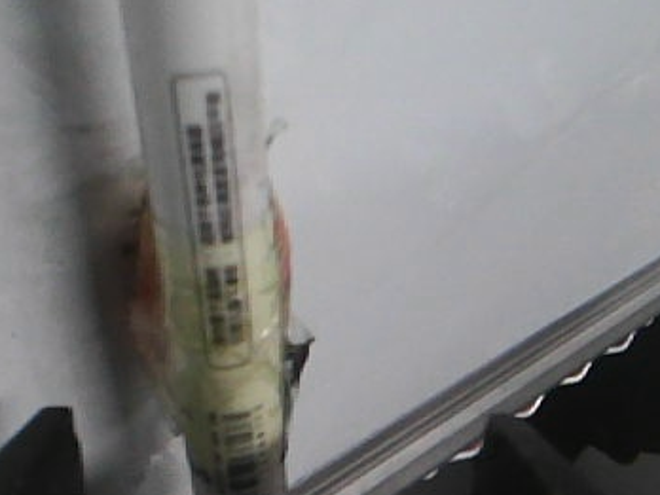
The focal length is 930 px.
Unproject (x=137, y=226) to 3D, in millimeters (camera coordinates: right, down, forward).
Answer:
(-27, -3, 131)

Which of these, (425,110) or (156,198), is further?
(425,110)

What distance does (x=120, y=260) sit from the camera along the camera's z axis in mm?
132

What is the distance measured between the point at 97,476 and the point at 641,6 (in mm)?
148

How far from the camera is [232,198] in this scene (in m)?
0.107

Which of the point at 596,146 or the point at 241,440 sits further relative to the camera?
the point at 596,146

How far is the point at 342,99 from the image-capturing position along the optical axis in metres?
0.150

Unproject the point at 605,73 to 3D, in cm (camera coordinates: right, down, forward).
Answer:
(6.0, -3.8, 20.8)

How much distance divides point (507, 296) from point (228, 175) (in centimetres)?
13.1

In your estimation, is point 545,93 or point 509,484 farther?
point 545,93

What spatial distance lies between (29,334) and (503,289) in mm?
125

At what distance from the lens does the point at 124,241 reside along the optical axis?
0.131 m

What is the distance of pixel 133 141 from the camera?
0.411ft

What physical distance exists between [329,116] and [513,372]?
0.113m

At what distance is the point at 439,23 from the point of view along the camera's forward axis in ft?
0.522

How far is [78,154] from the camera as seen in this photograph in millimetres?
119

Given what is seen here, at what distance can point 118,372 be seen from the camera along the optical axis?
14.1 cm

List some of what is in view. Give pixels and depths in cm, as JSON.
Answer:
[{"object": "marker", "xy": [207, 213], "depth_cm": 10.7}]
